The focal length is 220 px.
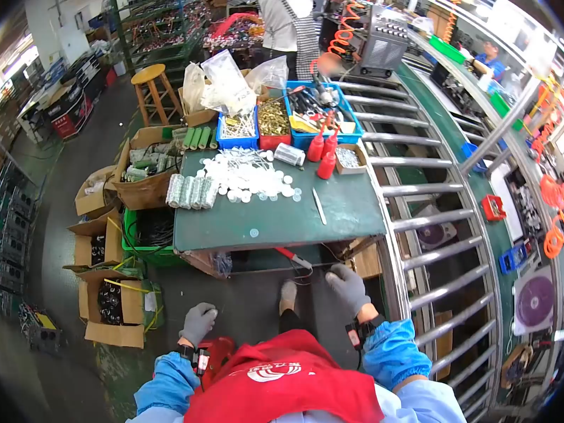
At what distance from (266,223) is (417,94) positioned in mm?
1634

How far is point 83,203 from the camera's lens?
977mm

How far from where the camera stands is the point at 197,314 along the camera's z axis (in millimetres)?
473

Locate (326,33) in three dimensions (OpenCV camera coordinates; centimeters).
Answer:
(38.4, -150.3, 134.0)

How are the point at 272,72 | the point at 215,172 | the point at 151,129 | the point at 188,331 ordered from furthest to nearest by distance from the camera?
1. the point at 151,129
2. the point at 272,72
3. the point at 215,172
4. the point at 188,331

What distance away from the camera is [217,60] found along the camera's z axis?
0.628m

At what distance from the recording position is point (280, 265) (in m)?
1.049

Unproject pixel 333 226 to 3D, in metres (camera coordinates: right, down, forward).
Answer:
(0.162, 0.048, 0.666)

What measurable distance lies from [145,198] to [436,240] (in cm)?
208.3

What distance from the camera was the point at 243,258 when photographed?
39.31 inches

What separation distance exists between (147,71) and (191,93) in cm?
104.9

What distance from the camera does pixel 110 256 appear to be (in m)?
0.949

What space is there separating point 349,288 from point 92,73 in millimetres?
3874

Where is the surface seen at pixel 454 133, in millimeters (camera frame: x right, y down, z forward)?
(1249, -553, 1123)

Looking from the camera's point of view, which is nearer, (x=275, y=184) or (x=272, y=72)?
(x=275, y=184)

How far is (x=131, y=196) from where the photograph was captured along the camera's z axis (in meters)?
0.906

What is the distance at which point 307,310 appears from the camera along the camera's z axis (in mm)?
1341

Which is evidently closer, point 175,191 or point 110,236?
point 175,191

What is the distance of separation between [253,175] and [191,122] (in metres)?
0.373

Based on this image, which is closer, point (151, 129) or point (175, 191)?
point (175, 191)

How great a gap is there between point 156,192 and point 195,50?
164.7 centimetres

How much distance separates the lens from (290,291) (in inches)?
47.99

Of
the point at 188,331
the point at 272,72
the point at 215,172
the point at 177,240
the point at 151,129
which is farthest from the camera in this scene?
the point at 151,129
